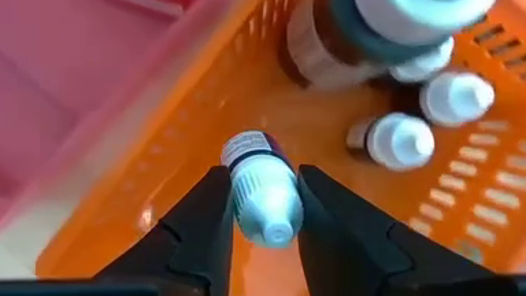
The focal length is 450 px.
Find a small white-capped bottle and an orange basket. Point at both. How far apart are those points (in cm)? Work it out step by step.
Small white-capped bottle: pixel (392, 137), depth ≈ 14.5 cm
Orange basket: pixel (484, 200), depth ≈ 15.4 cm
Difference in the image plane ≈ 4.2 cm
Depth difference = 15.4 - 14.5 = 0.9 cm
Distance = √(difference in the image plane² + depth difference²) = √(4.2² + 0.9²) = 4.3 cm
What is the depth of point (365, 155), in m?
0.17
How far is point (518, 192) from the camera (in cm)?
14.4
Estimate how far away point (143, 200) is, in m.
0.17
